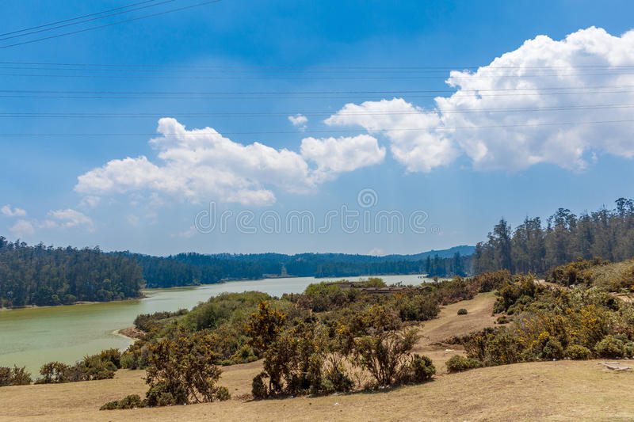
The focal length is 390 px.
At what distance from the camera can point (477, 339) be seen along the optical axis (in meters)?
14.3

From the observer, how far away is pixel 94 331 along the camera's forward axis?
156 feet

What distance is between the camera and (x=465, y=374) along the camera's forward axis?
1182cm

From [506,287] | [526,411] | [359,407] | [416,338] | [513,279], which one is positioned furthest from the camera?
[513,279]

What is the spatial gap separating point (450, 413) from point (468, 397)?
3.57 feet

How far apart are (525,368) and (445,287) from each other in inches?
1330

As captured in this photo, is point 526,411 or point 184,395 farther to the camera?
point 184,395

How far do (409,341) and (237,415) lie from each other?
17.9 ft

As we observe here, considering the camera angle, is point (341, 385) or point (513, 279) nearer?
point (341, 385)

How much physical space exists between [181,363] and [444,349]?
518 inches

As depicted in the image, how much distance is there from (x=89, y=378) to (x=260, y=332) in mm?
13050

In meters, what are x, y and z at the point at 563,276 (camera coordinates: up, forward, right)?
(-5.81, 34.81, 21.74)

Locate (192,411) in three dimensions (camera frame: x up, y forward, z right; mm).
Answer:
(-5884, 11562, -3663)

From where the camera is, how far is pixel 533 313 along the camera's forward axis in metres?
20.3

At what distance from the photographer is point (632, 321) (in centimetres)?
1275

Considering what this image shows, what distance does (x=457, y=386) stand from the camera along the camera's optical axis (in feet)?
34.2

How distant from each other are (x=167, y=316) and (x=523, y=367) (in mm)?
51449

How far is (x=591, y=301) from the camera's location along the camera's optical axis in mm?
17016

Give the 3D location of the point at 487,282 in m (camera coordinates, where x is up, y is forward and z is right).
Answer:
(-7.09, 39.19, 16.99)

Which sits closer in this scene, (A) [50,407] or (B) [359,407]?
(B) [359,407]

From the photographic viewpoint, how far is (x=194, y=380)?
43.9 ft

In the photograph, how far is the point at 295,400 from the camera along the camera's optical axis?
1193 cm

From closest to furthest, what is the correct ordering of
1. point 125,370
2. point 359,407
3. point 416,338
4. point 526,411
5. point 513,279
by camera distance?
point 526,411 → point 359,407 → point 416,338 → point 125,370 → point 513,279
